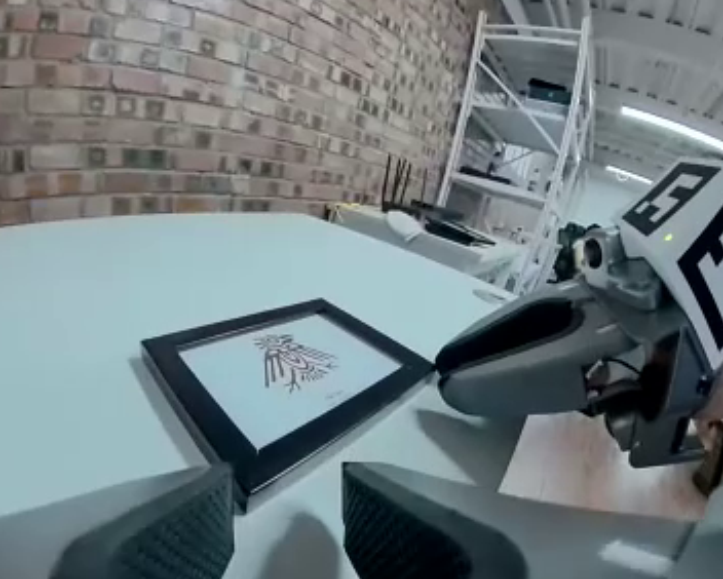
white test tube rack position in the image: Not visible
viewer distance to the white shelf rack: 196.5 cm
how much farther point (459,181) is than point (68,64): 153.0 cm
